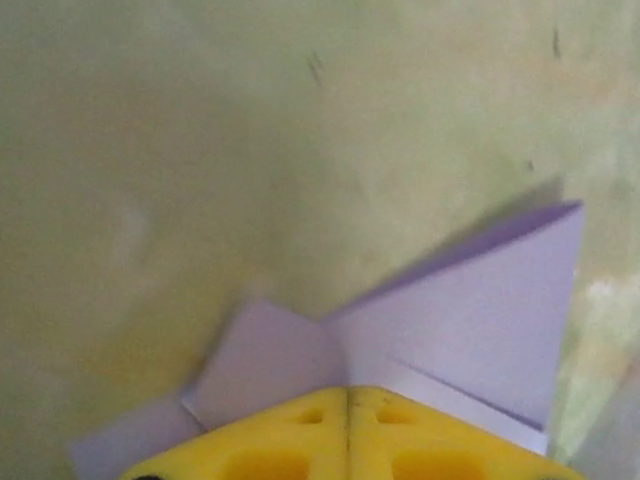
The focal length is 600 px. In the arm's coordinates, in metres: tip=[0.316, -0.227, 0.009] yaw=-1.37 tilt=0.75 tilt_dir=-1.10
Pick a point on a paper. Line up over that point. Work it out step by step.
Paper: pixel (460, 332)
Spot straight below the gripper: (348, 378)
Error right in the picture ≈ 0.025 m
Error up in the picture ≈ -0.001 m
Picture right, in the arm's axes = (cos(yaw), sin(yaw)) = (cos(-1.37), sin(-1.37)) = (0.199, -0.980)
Picture up, in the arm's axes = (-sin(yaw), cos(yaw)) = (0.980, 0.199)
Move = error right × picture right + error up × picture up = 0.025 × (0.199, -0.980) + (-0.001) × (0.980, 0.199) = (0.004, -0.025) m
Goal = tip + move = (0.316, -0.227) + (0.004, -0.025) = (0.320, -0.252) m
Length of the move = √(0.004² + (-0.025)²) = 0.025 m
Lined up to begin with (within 0.02 m)? 0.025 ≥ 0.02, so no
